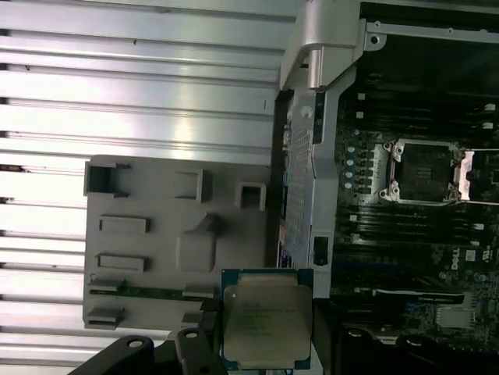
Operator: Planning a pinch grasp: is the tray narrower than the 48 cm finger gap? Return a boolean.
Robot: true
Operator: Let me know the depth of the cpu. Round it.
Robot: 14 cm
